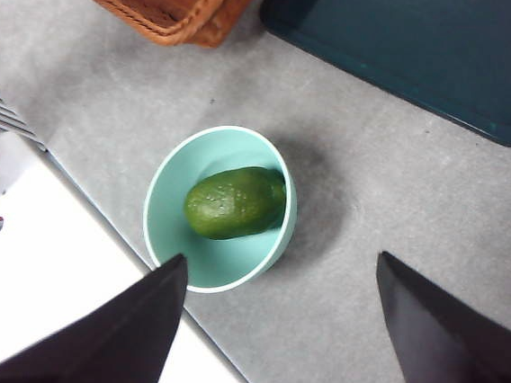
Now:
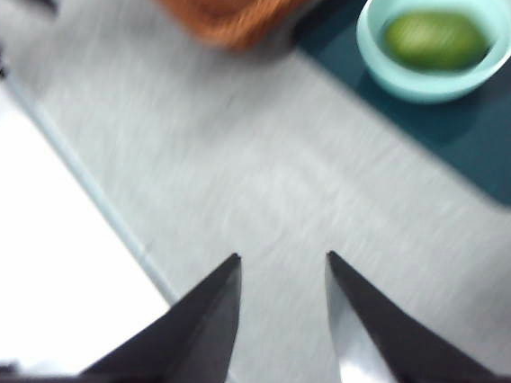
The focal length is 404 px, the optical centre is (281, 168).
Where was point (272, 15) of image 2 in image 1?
[230, 0]
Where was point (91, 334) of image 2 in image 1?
hidden
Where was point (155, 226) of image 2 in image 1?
hidden
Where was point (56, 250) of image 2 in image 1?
[81, 278]
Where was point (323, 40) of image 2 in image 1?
[291, 10]
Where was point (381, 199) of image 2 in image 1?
[376, 161]
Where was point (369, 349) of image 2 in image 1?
on the gripper
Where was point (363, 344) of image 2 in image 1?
on the gripper
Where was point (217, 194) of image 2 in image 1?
hidden
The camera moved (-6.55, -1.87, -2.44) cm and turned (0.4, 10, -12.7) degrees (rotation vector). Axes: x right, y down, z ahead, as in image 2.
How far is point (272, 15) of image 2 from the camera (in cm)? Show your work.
Same point in image 1: (230, 0)
Lens distortion: small
Without the rotation = (230, 0) rotated by (-0.4, -10, 12.7) degrees = (197, -17)
Parallax in x = 197 - 272 = -75 px
Pixels from centre = 197 - 281 = -84 px
Depth = (focal length × move right - pixels from centre × move ahead) / parallax = (404 × (-6.55) - (-84) × (-2.44)) / (-75) = (-2646.2 - 204.96) / (-75) = -2851.16 / (-75) = 38.0 cm
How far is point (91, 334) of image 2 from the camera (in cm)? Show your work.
Same point in image 1: hidden, so can't triangulate
Depth ≈ 33.1 cm
